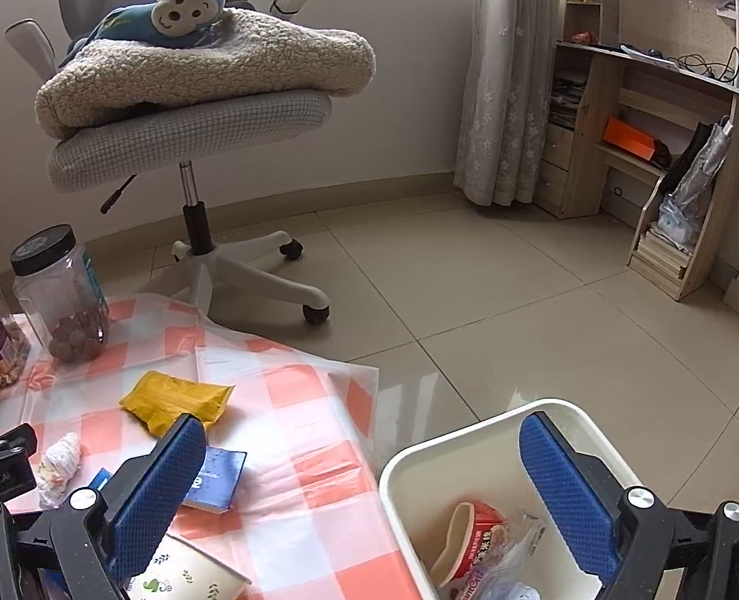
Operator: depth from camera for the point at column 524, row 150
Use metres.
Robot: 1.273 m
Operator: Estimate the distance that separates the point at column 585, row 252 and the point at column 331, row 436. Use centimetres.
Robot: 120.0 cm
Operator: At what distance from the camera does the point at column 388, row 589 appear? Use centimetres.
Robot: 21.9 cm
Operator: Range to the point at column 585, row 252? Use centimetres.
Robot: 119.4 cm
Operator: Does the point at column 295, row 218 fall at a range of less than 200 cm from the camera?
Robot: yes
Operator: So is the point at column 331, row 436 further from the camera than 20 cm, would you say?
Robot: yes
